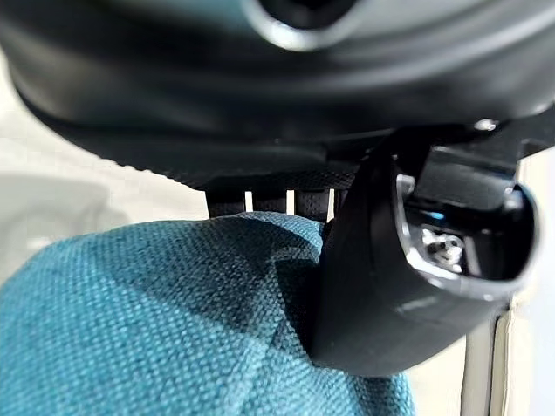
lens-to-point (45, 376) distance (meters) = 0.067
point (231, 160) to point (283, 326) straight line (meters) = 0.048
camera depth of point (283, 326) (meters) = 0.074
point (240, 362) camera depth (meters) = 0.068
